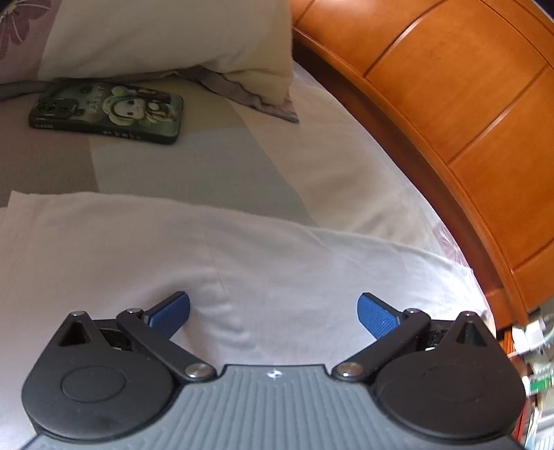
If I'm looking through this camera, how far away is the phone located at (107, 111)? Reply in plain English.
The camera is 175 millimeters from the phone located at (107, 111).

Let me know whether the bed located at (208, 159) is farther from the camera than 300 millimeters.
No

Report the point-to-point distance between pixel (182, 279) and the white T-shirt located at (312, 263). Reply in plain English.
I'd say 119 millimeters.

Guess how far the wooden headboard located at (450, 104) is from the lens. Reply in plain English.
It's about 380 millimeters away.

